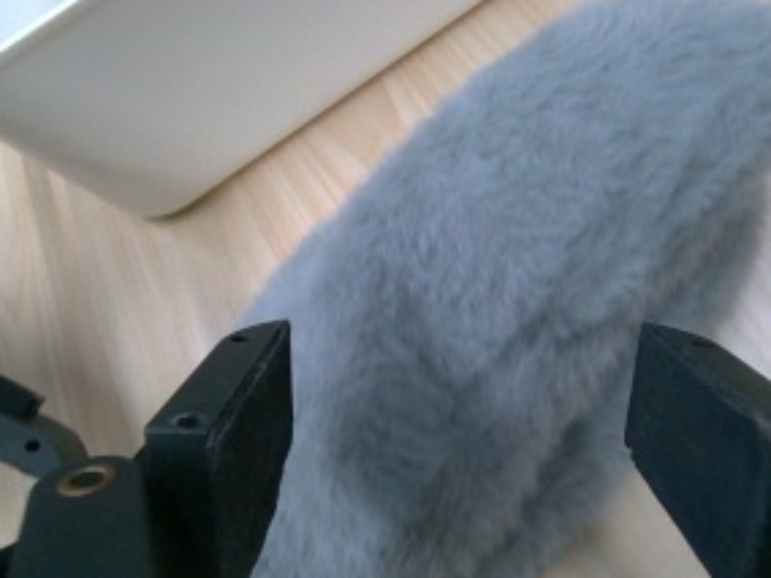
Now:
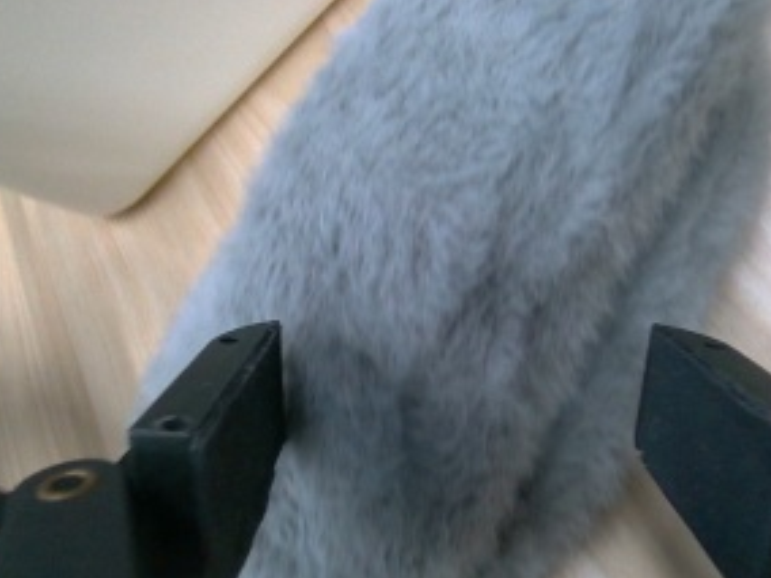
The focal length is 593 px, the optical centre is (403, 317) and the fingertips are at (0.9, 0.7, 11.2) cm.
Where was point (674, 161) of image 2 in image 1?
[695, 253]
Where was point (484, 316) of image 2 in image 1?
[531, 343]
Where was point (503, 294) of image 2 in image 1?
[552, 329]
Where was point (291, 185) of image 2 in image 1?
[398, 205]
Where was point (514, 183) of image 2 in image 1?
[580, 247]
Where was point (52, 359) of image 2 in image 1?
[73, 342]
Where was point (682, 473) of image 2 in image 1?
[670, 470]
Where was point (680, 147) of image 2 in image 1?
[701, 245]
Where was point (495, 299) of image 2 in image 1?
[543, 332]
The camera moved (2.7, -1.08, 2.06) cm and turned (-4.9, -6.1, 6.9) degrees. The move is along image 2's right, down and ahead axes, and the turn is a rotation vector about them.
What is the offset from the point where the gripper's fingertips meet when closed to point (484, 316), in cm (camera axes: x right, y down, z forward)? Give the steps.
Same point in image 1: (531, 343)
Lens distortion: small
Without the rotation = (531, 343) rotated by (4.9, 6.1, -6.9) degrees = (598, 272)
Shift in x = 598 − 484 = 114 px
Pixels from centre = 598 − 403 = 195 px
Depth = (focal length × move right − pixels from centre × move ahead) / shift = (593 × 2.7 − 195 × 2.06) / 114 = (1601.1 − 401.7) / 114 = 1199.4 / 114 = 10.5 cm
Right of the camera = (x − centre x) × depth / focal length = (484 − 403) × 10.5 / 593 = 1.4 cm
Down from the camera = (y − centre y) × depth / focal length = (316 − 317) × 10.5 / 593 = 0.0 cm
Offset = (right, down, depth) − fingertips = (1.4, 0.0, 10.5) − (0.9, 0.7, 11.2) = (0.5, -0.7, -0.7) cm
Would closing now pinch that exact spot? yes
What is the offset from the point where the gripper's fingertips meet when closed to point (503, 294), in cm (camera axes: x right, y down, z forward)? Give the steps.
Same point in image 1: (552, 329)
Lens distortion: small
Without the rotation = (552, 329) rotated by (4.9, 6.1, -6.9) degrees = (619, 255)
Shift in x = 619 − 503 = 116 px
Pixels from centre = 619 − 403 = 216 px
Depth = (focal length × move right − pixels from centre × move ahead) / shift = (593 × 2.7 − 216 × 2.06) / 116 = (1601.1 − 444.96) / 116 = 1156.14 / 116 = 10.0 cm
Right of the camera = (x − centre x) × depth / focal length = (503 − 403) × 10.0 / 593 = 1.7 cm
Down from the camera = (y − centre y) × depth / focal length = (294 − 317) × 10.0 / 593 = -0.4 cm
Offset = (right, down, depth) − fingertips = (1.7, -0.4, 10.0) − (0.9, 0.7, 11.2) = (0.8, -1.1, -1.2) cm
Would closing now pinch that exact spot? maybe
